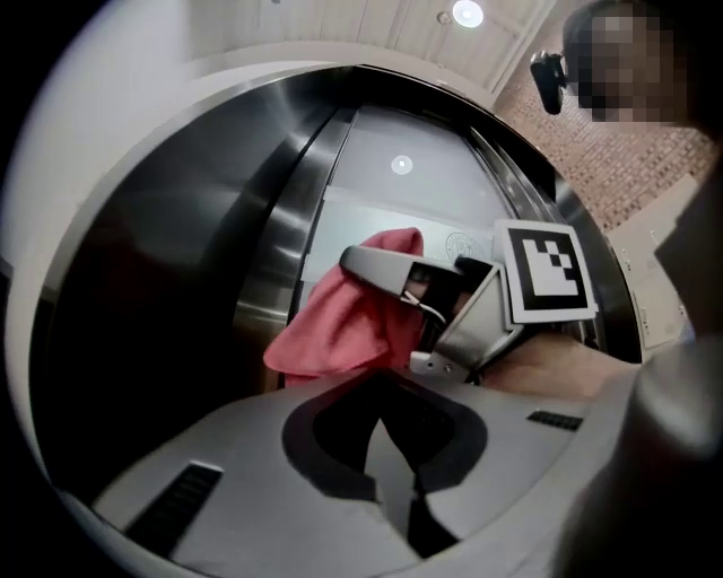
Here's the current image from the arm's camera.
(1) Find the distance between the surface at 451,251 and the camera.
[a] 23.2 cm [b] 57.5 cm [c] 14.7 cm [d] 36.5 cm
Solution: [d] 36.5 cm
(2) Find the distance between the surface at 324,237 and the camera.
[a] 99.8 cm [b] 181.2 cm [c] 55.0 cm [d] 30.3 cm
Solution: [d] 30.3 cm
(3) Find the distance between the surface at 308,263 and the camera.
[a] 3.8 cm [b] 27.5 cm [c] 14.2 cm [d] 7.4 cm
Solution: [b] 27.5 cm
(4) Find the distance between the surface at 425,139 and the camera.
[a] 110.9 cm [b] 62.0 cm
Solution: [b] 62.0 cm
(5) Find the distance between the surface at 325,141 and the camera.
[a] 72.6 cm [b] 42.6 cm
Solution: [b] 42.6 cm
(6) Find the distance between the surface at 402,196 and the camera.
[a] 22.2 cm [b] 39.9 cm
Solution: [b] 39.9 cm
